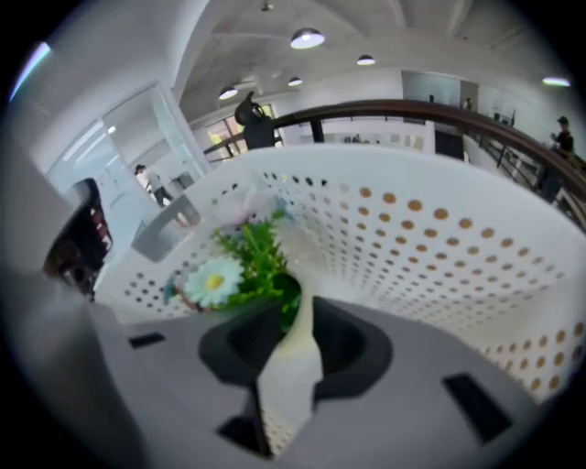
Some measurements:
### What's the depth of the point at [321, 108] in this frame, in inches? Digits only.
23.4

### In terms of distance from the camera, by what margin does the point at [240, 121] exceed the point at [265, 168], in inches? Digits only.
24.2

### Depth ordering question: the point at [211, 182] in front of the point at [265, 117] relative to the camera? True or false?
true

### Which is at a greater distance from the camera, the point at [349, 198] or the point at [221, 200]?
point at [221, 200]

